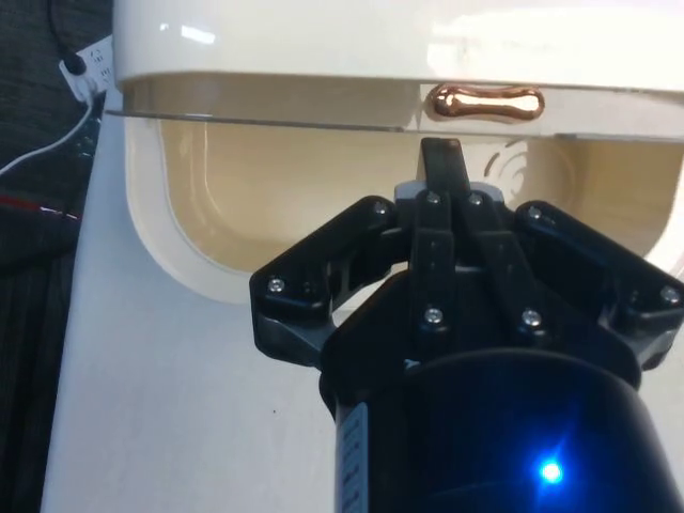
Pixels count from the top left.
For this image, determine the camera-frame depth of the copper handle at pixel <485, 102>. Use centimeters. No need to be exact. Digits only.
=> 26
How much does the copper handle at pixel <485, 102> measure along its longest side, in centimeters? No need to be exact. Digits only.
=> 5
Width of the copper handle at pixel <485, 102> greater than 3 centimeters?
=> no
